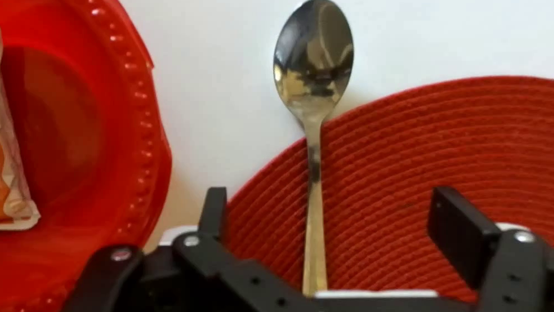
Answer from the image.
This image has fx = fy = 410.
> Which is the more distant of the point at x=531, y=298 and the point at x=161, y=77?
point at x=161, y=77
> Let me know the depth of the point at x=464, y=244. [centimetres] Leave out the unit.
13.9
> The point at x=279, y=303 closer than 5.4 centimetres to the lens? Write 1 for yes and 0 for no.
0
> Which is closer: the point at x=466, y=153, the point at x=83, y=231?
point at x=83, y=231
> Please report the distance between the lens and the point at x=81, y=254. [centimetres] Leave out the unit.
15.7
